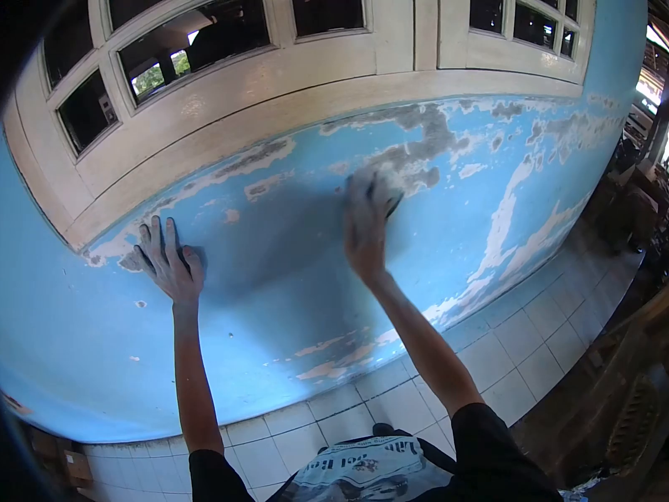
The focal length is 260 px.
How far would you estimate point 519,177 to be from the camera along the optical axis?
0.536m

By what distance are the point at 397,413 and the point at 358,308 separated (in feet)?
3.032

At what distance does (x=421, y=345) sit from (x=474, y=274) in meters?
0.664

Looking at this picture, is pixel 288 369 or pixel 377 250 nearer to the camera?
pixel 377 250

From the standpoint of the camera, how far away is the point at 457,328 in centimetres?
141.9

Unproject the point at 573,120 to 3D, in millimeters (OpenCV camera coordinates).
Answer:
(670, -397, 423)

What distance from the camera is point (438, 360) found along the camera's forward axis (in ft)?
1.125

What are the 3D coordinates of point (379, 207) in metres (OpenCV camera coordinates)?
(0.068, -0.067, 0.385)

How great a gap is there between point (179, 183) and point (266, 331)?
44.9 centimetres

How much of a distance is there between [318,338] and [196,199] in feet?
1.920

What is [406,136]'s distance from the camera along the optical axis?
34.8 centimetres

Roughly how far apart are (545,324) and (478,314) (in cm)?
52.7

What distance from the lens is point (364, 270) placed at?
411mm

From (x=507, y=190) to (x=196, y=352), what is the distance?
2.603 feet

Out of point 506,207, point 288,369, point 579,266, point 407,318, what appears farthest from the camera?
point 579,266

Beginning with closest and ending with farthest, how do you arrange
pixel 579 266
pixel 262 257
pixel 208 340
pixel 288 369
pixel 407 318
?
pixel 407 318 → pixel 262 257 → pixel 208 340 → pixel 288 369 → pixel 579 266

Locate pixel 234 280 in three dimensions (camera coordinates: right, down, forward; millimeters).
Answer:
(-182, 52, 437)

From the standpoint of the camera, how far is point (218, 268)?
40.1 cm

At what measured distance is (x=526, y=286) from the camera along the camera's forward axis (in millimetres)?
1483

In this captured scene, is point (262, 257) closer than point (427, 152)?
No

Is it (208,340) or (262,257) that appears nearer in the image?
(262,257)

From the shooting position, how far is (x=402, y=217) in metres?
0.479

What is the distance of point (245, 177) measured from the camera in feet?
1.022
